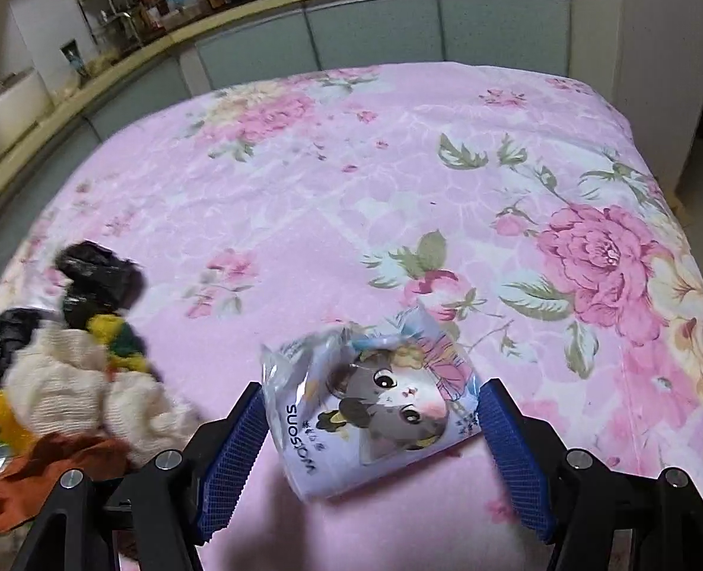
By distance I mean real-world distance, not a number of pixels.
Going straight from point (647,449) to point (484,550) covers 69 mm.
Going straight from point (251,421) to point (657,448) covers 141 mm.
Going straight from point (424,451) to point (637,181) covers 209 mm.
